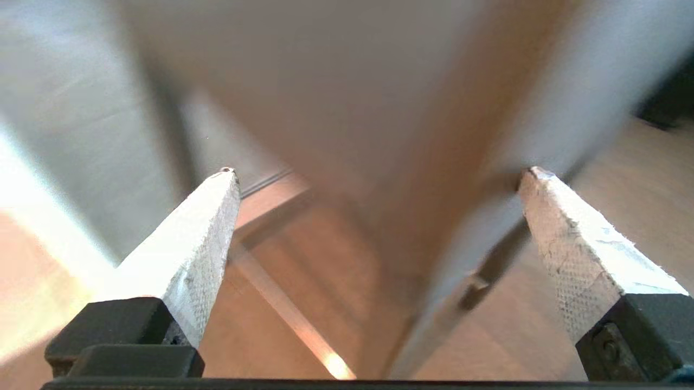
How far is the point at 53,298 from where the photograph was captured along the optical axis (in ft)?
2.204

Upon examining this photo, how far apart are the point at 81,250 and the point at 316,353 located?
0.438 metres

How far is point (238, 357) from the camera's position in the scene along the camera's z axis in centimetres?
64.3

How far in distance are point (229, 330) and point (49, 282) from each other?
0.376 metres

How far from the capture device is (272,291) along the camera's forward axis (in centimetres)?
73.7

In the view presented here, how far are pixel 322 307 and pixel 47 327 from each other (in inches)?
19.70

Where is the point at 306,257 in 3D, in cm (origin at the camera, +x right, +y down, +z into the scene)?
(-9.4, 12.9, 80.3)

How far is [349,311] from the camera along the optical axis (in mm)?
731

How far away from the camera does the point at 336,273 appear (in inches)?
30.91

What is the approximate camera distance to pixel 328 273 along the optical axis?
0.783 metres

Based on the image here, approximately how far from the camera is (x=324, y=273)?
782 millimetres

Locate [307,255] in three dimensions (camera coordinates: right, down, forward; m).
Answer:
(-0.092, 0.126, 0.806)

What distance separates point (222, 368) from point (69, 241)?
0.326m

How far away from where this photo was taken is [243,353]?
649 mm

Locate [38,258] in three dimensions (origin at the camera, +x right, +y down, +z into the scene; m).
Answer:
(-0.643, 0.122, 0.724)

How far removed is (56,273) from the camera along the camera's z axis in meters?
0.707
